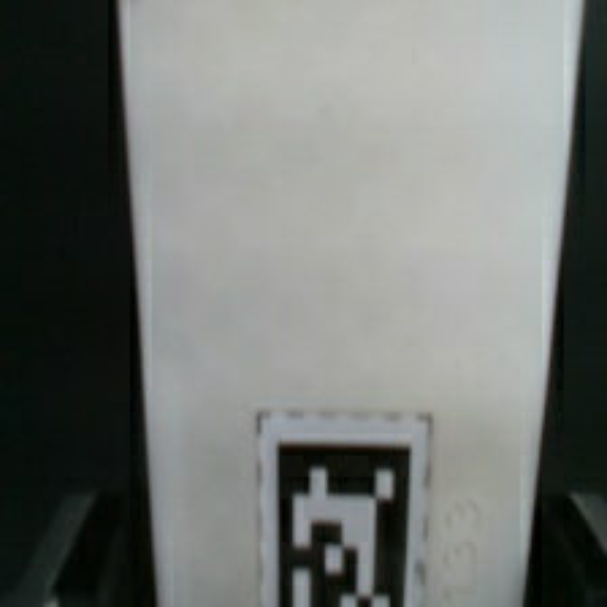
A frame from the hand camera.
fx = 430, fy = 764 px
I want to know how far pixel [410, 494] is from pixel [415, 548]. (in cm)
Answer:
0.5 cm
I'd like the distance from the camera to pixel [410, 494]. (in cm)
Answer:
6.5 cm
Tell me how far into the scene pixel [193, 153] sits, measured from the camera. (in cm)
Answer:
4.9 cm
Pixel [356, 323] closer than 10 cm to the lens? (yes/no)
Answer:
yes
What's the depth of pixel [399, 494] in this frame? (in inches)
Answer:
2.6 in
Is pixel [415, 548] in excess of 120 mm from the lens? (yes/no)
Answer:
no
